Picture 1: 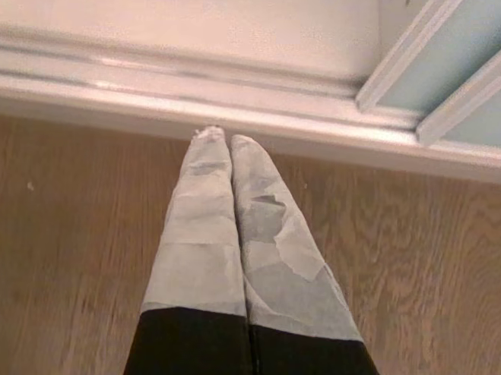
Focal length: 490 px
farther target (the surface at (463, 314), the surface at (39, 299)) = surface at (463, 314)
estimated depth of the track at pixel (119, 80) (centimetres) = 67.9
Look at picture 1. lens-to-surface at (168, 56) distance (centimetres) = 70.3
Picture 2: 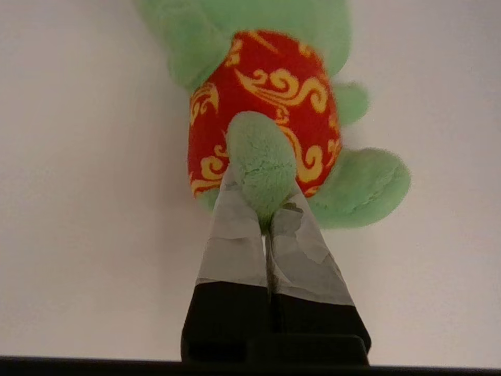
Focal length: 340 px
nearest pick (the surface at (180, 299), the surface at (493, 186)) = surface at (180, 299)
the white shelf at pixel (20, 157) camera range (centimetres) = 17.3
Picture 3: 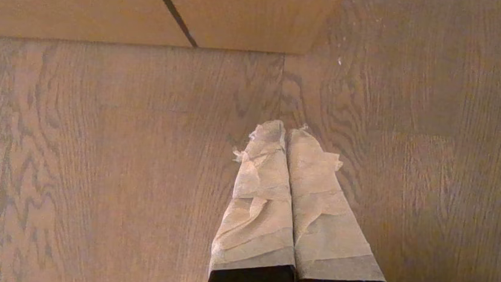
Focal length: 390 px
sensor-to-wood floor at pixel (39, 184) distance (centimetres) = 57.6
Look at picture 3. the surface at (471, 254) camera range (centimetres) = 57.9
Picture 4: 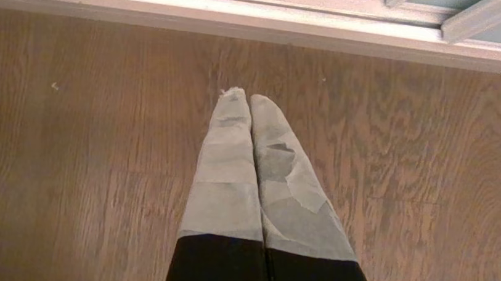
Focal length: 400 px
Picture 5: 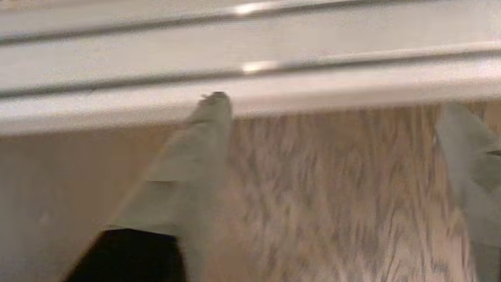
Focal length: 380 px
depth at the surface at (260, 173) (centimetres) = 36.4
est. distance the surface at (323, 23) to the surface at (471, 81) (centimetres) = 10.9
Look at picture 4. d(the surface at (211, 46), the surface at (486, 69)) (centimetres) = 44.2
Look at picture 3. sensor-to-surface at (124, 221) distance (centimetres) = 57.7
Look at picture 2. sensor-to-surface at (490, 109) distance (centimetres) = 24.8
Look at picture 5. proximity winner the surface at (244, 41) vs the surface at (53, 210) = surface at (244, 41)
